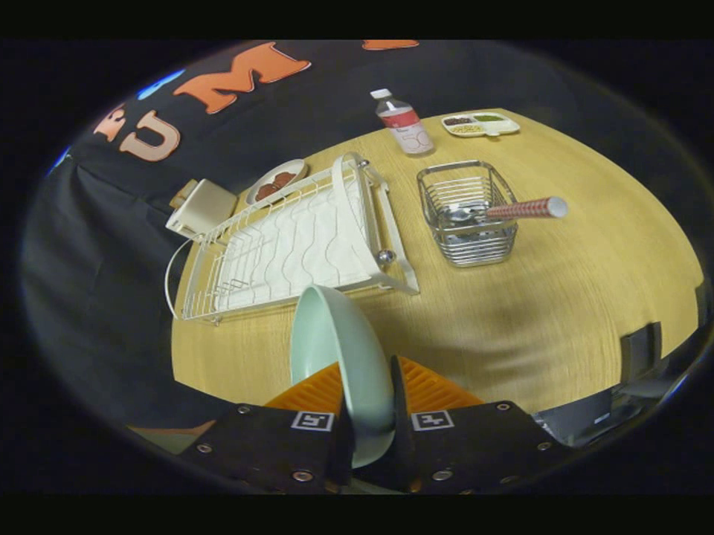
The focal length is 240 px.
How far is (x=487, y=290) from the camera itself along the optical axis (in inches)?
9.21

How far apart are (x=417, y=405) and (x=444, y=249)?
0.646 feet

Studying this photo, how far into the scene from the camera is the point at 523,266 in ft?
0.728

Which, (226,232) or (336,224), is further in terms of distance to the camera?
(226,232)

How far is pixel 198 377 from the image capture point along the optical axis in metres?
0.431

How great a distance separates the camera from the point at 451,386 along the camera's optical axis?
0.095 meters

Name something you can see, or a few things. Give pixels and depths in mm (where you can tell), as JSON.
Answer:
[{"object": "wire basket", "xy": [467, 215]}, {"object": "pale green plate", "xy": [338, 356]}, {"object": "white dish rack", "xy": [285, 238], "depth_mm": 423}, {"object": "spoon", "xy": [525, 209]}, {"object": "wooden bench", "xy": [553, 297], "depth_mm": 189}]

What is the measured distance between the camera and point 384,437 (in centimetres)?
8.6

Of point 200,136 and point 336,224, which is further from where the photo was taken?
point 200,136

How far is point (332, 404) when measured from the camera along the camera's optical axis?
8.7 centimetres

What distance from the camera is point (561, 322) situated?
17.4 centimetres

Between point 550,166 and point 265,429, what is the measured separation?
0.427 meters

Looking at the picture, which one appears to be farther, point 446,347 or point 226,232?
point 226,232

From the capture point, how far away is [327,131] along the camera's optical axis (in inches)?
22.78

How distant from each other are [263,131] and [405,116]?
45.8cm

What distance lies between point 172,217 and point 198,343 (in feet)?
1.257

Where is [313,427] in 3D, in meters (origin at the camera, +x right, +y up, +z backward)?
(-0.016, -0.062, -0.064)

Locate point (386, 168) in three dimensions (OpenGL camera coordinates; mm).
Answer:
(50, 203, -400)
